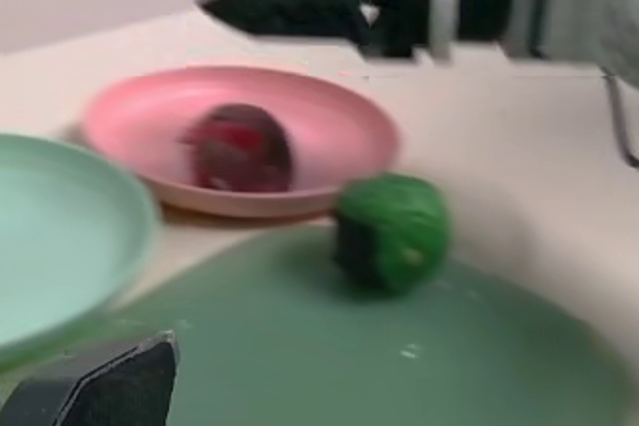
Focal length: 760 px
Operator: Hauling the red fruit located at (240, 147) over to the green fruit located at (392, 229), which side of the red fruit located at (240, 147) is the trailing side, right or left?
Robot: left
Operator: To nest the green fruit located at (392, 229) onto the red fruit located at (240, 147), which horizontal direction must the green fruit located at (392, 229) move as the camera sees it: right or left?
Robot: left
